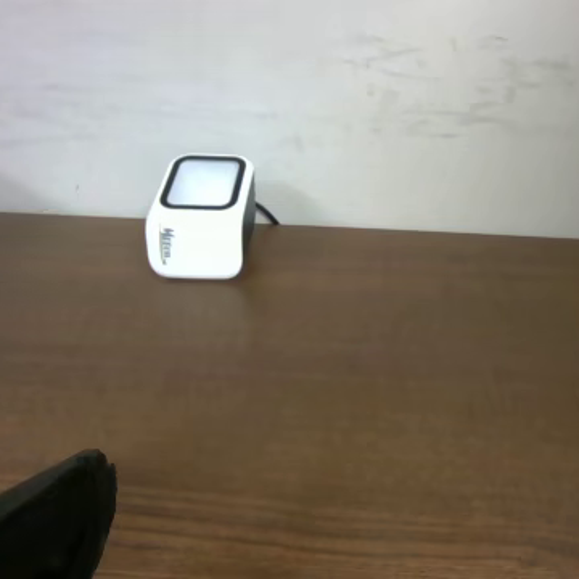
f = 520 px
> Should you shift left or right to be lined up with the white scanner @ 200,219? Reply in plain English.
For alignment with the white scanner @ 200,219, the direction of travel is left.
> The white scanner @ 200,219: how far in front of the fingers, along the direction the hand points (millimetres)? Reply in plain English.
The forward offset of the white scanner @ 200,219 from the gripper's fingertips along the approach axis is 391mm.
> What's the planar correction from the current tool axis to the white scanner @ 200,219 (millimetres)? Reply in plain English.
The in-plane displacement from the gripper axis to the white scanner @ 200,219 amounts to 152mm left and 71mm down.
